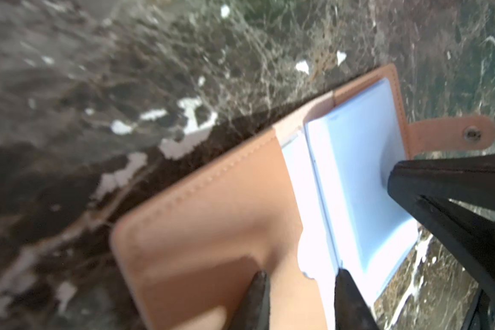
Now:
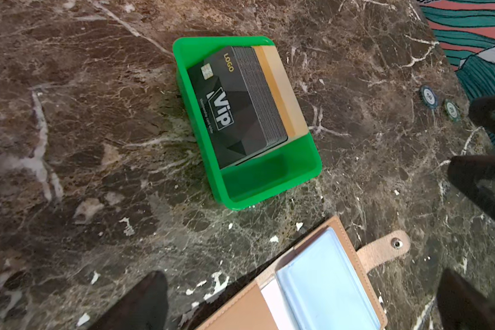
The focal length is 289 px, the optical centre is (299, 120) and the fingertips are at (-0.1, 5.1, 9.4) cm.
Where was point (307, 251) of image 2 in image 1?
[352, 105]
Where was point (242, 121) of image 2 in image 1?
out of view
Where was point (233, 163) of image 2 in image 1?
out of view
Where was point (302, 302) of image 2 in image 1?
[340, 182]
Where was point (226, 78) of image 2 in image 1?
out of view
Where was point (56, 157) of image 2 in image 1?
out of view
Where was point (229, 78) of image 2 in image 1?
out of view
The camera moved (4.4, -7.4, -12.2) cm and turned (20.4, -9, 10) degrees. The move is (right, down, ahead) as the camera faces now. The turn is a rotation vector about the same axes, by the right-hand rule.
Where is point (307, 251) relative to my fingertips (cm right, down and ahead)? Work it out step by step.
Same point in image 1: (352, 105)
Lens distortion: small
Corrected for the turn = (352, 105) rotated by (-20.4, 9, -10) degrees = (410, 198)
Disparity in x = 410 − 307 = 103 px
Pixels from centre = 410 − 299 = 111 px
Depth = (focal length × move right − pixels from centre × move ahead) / disparity = (289 × 4.4 − 111 × (-12.2)) / 103 = (1271.6 − (-1354.2)) / 103 = 2625.8 / 103 = 25.5 cm
Right of the camera ≈ 0.6 cm
Down from the camera ≈ 10.8 cm
From the fingertips = (right, down, depth) − fingertips = (0.6, 10.8, 25.5) − (-0.1, 5.1, 9.4) = (0.7, 5.7, 16.1) cm
Would closing now pinch that exact spot? no
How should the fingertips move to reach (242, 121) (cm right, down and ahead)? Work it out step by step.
Same point in image 1: out of view, so can't triangulate
Estimated depth ≈ 22.9 cm
Right of the camera = (x − centre x) × depth / focal length = (242 − 299) × 22.9 / 289 = -4.5 cm
Down from the camera = (y − centre y) × depth / focal length = (121 − 120) × 22.9 / 289 = 0.1 cm
From the fingertips = (right, down, depth) − fingertips = (-4.5, 0.1, 22.9) − (-0.1, 5.1, 9.4) = (-4.4, -5.0, 13.5) cm
Would closing now pinch that exact spot? no
